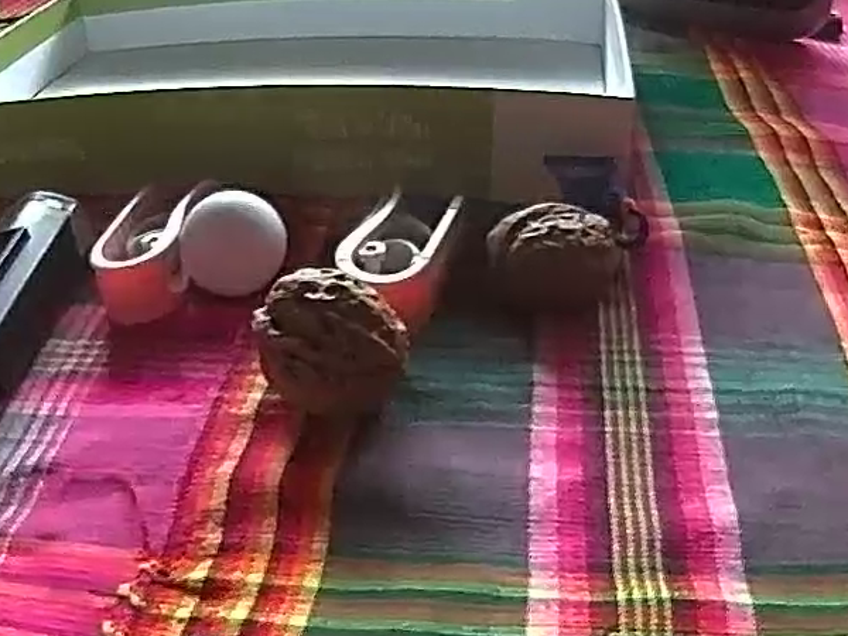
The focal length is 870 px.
Question: Wider than 6 cm? I mean the white ball at (232, 233).
Answer: no

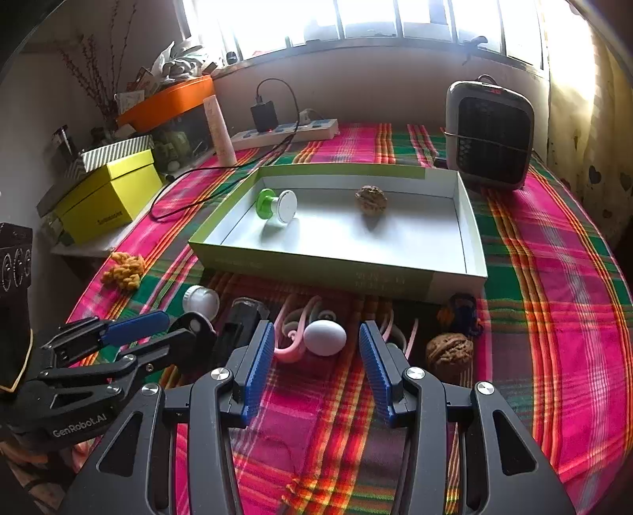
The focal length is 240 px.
Question: Wider than 3.9 cm? I mean the white egg at (324, 336).
Answer: no

